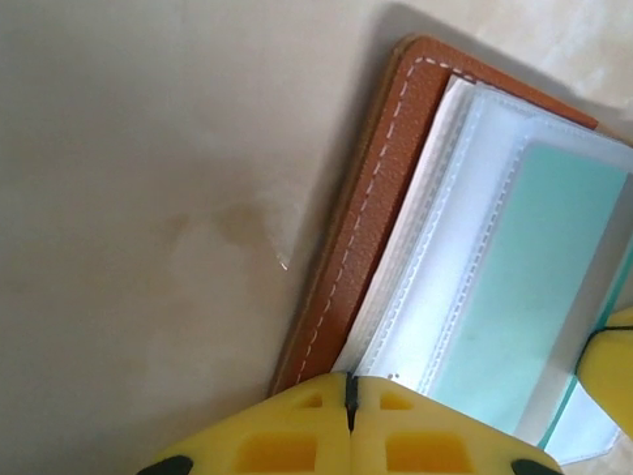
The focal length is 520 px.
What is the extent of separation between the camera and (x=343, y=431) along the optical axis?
71mm

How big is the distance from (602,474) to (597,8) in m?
0.241

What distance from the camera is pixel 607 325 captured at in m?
0.131

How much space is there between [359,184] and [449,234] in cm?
2.2

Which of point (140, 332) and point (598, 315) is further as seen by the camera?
point (598, 315)

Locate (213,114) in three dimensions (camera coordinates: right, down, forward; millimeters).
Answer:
(-13, -15, 64)

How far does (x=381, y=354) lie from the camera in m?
0.093

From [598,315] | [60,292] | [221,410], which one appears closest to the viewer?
[60,292]

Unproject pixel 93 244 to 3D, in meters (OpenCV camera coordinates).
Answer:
(-0.026, 0.001, 0.062)

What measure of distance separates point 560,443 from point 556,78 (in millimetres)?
105

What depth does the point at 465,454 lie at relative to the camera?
0.067 metres

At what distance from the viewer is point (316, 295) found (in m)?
0.083

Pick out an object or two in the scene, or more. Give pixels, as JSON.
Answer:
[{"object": "clear sleeve", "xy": [461, 199]}]

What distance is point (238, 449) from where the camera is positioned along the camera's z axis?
6.9cm

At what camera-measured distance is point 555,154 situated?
9.5cm

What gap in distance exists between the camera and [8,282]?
0.059 meters

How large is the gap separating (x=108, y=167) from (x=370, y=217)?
0.038 m

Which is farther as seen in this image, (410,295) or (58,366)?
(410,295)
